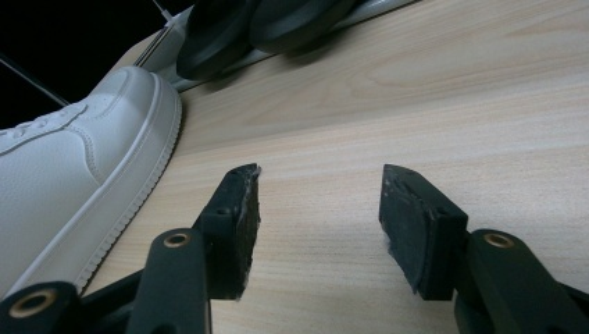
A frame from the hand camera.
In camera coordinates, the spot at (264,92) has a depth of 23.1 cm.
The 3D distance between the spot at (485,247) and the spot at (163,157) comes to 22.7 cm.
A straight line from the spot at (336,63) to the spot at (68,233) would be 20.6 cm long.
